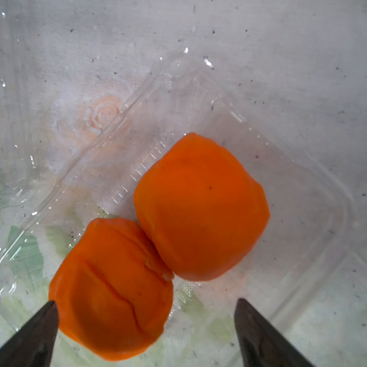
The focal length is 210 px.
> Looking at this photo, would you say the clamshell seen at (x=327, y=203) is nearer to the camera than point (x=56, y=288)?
No.
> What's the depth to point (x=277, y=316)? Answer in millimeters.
169 millimeters.
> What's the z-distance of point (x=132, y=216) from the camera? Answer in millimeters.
162 millimeters.
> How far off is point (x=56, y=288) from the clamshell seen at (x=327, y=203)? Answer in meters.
0.200 meters.
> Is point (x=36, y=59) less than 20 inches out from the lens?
Yes.
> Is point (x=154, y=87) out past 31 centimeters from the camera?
No.
